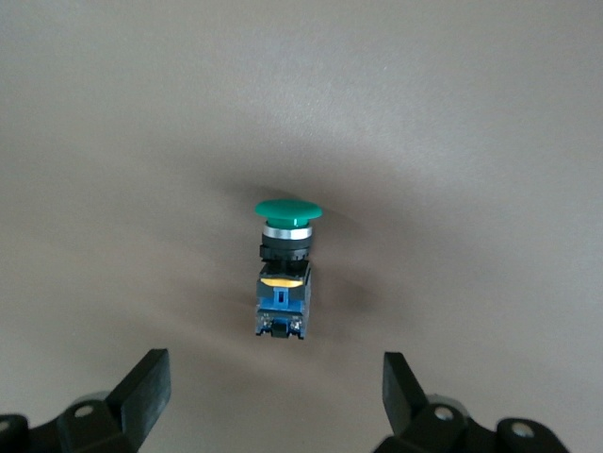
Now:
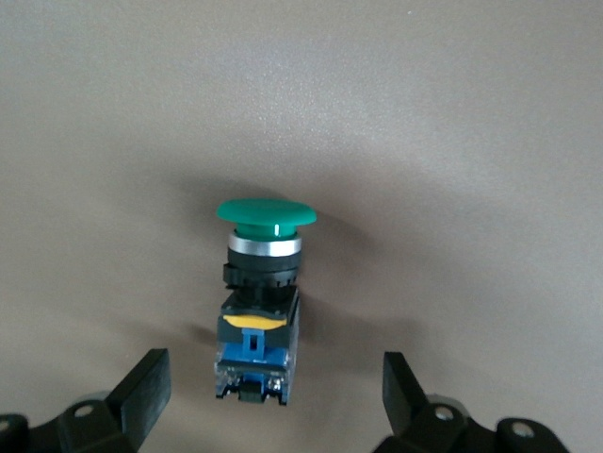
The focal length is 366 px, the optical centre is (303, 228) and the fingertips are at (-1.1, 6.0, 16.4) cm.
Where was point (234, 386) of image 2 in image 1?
[268, 327]
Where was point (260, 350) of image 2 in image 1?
[285, 302]
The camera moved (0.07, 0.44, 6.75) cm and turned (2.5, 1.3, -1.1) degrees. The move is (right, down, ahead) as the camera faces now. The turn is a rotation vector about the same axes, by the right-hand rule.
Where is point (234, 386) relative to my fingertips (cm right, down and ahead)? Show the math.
Match in image 1: (268, 327)
Lens distortion: small
Corrected for the turn = (268, 327) rotated by (-2.5, -1.3, 1.1) degrees = (257, 344)
Disparity in y = 344 − 386 = -42 px
Pixels from centre = 344 − 228 = 116 px
Depth = (focal length × move down − pixels from centre × move ahead) ÷ disparity = (366 × 0.44 − 116 × 6.75) ÷ (-42) = (161.04 − 783) ÷ (-42) = -621.96 ÷ (-42) = 14.8 cm
Right of the camera = (x − centre x) × depth ÷ focal length = (234 − 303) × 14.8 ÷ 366 = -2.8 cm
Down from the camera = (y − centre y) × depth ÷ focal length = (386 − 228) × 14.8 ÷ 366 = 6.4 cm
From the fingertips = (right, down, depth) − fingertips = (-2.8, 6.4, 14.8) − (-1.1, 6.0, 16.4) = (-1.7, 0.4, -1.6) cm
Between the fingers? yes
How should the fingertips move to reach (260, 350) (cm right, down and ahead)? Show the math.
Match in image 1: (285, 302)
Lens distortion: small
Corrected for the turn = (285, 302) rotated by (-2.5, -1.3, 1.1) degrees = (275, 318)
Disparity in y = 318 − 350 = -32 px
Pixels from centre = 318 − 228 = 90 px
Depth = (focal length × move down − pixels from centre × move ahead) ÷ disparity = (366 × 0.44 − 90 × 6.75) ÷ (-32) = (161.04 − 607.5) ÷ (-32) = -446.46 ÷ (-32) = 14.0 cm
Right of the camera = (x − centre x) × depth ÷ focal length = (260 − 303) × 14.0 ÷ 366 = -1.6 cm
Down from the camera = (y − centre y) × depth ÷ focal length = (350 − 228) × 14.0 ÷ 366 = 4.7 cm
From the fingertips = (right, down, depth) − fingertips = (-1.6, 4.7, 14.0) − (-1.1, 6.0, 16.4) = (-0.5, -1.3, -2.4) cm
Between the fingers? maybe
